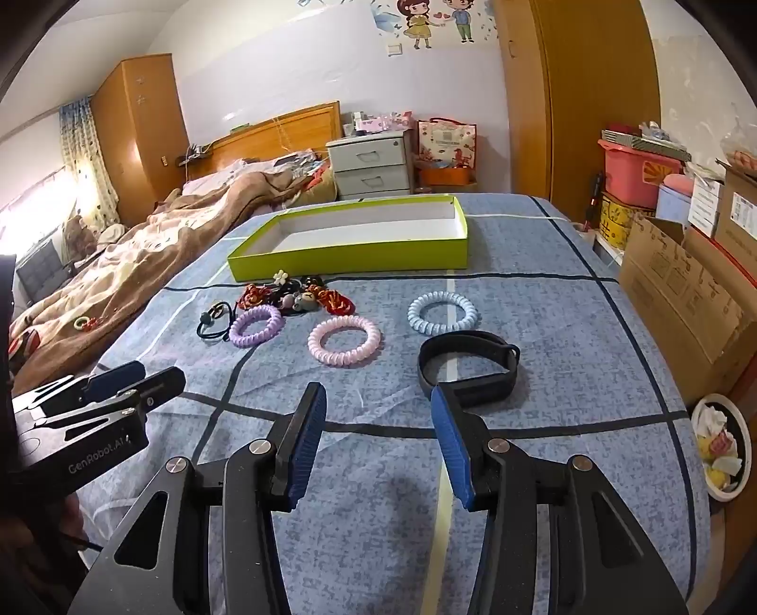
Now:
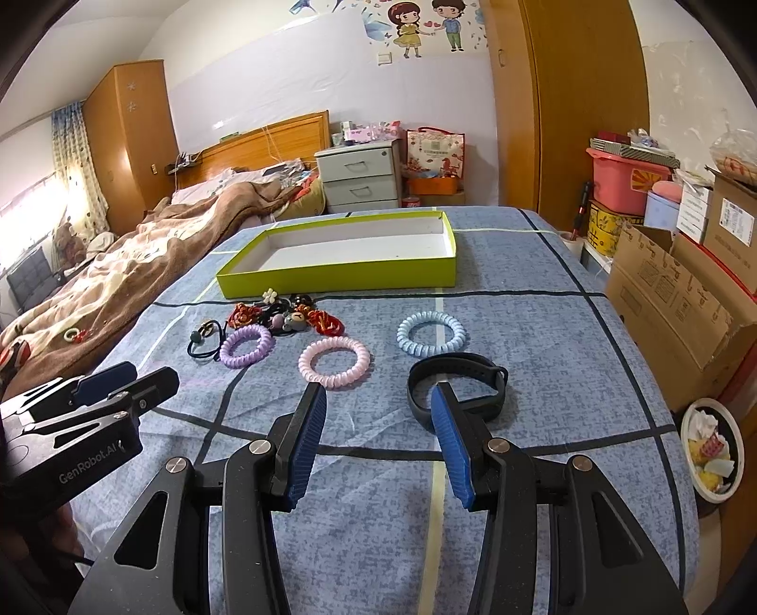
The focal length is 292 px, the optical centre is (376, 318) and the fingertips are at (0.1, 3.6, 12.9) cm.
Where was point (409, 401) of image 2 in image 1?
[420, 378]
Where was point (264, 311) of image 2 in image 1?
[275, 292]
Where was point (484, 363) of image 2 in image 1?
[496, 341]
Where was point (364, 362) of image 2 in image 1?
[374, 340]
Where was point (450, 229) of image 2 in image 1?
[461, 213]
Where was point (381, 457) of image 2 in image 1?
[389, 434]
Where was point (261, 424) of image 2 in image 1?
[269, 401]
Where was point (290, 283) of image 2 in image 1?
[301, 265]
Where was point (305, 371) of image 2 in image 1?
[315, 348]
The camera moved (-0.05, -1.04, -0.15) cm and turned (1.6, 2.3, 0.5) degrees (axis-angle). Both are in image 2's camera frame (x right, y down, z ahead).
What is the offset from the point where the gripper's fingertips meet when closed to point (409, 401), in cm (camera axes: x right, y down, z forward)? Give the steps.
Match in image 1: (420, 378)
Lens distortion: too large to triangulate
Depth ≈ 17.5 cm
Right of the camera ≈ 2.1 cm
Down from the camera ≈ 5.2 cm
From the fingertips = (right, down, depth) − fingertips = (2.1, 5.2, 17.5) − (0.1, 3.6, 12.9) = (2.0, 1.6, 4.6) cm
Between the fingers? no
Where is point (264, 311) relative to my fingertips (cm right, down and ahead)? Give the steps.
Match in image 1: (275, 292)
Lens distortion: too large to triangulate
Depth ≈ 27.1 cm
Right of the camera ≈ -10.9 cm
Down from the camera ≈ -0.6 cm
From the fingertips = (right, down, depth) − fingertips = (-10.9, -0.6, 27.1) − (0.1, 3.6, 12.9) = (-11.0, -4.2, 14.2) cm
Between the fingers? no
